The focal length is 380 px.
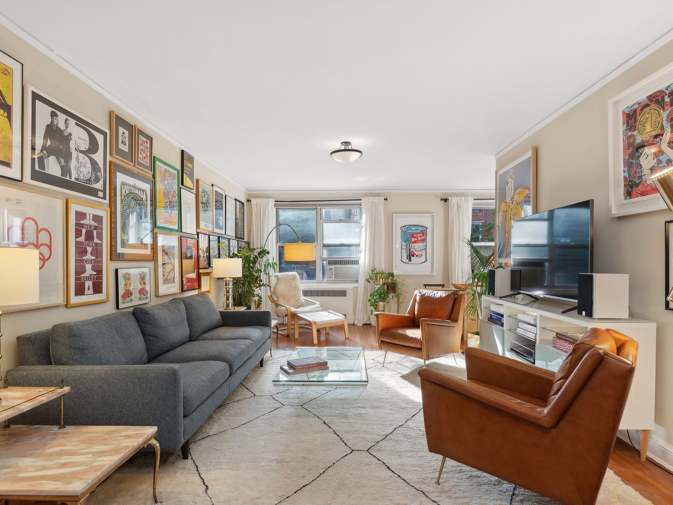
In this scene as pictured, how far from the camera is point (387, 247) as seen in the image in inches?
279

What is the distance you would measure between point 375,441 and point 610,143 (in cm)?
267

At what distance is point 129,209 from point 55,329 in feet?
4.36

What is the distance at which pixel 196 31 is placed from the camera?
87.9 inches

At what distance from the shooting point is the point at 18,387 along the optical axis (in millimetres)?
2062

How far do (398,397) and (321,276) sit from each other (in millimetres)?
4124

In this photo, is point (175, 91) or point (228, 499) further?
point (175, 91)

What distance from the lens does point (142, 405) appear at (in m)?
2.11

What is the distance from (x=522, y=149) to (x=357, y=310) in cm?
398

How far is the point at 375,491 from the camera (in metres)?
2.00

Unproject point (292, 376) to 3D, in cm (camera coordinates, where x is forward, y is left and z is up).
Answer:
(289, 33, -94)

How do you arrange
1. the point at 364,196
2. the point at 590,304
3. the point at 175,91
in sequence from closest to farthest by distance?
1. the point at 590,304
2. the point at 175,91
3. the point at 364,196

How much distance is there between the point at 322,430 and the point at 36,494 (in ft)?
5.62

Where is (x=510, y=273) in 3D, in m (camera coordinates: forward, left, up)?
(3.83, -1.75, -0.21)

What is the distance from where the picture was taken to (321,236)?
288 inches

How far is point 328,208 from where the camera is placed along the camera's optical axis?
7.29 meters

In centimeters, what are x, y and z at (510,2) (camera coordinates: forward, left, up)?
(199, -91, 131)

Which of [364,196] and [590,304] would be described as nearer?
[590,304]

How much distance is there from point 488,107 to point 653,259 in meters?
1.76

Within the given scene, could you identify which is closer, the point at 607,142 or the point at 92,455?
the point at 92,455

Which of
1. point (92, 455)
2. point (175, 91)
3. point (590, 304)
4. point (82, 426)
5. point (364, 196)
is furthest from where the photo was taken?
point (364, 196)

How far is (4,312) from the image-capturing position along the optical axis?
2090 mm

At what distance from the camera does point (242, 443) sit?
2532 mm
